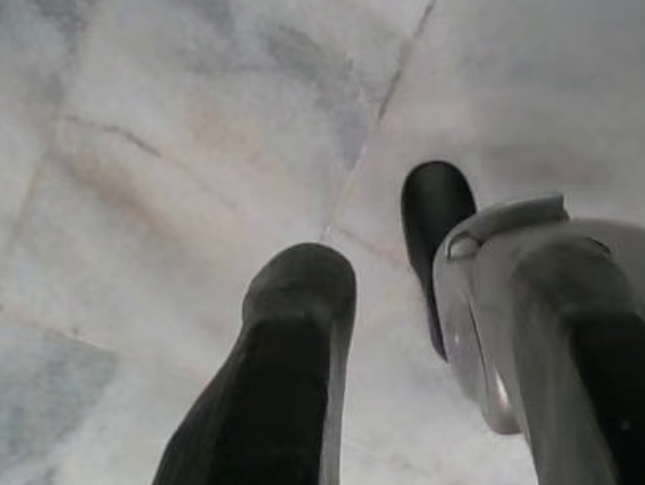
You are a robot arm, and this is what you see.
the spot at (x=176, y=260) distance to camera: 0.604 m.
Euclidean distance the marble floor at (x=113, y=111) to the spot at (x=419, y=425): 0.400 m.
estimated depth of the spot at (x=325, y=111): 0.578 m.
